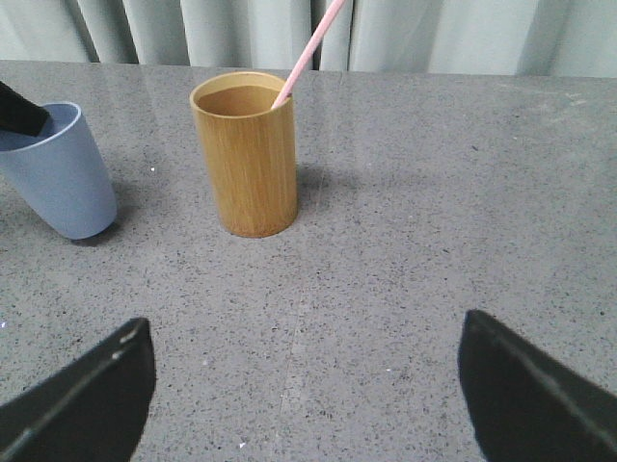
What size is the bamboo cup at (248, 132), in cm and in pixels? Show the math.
Real span: about 14.4 cm
Opposite edges: (234, 72), (272, 232)
Span in the image = sqrt((272 - 234)^2 + (232 - 72)^2) = 164 px
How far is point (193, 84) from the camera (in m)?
0.674
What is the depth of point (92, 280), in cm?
40.6
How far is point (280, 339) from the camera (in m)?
0.358
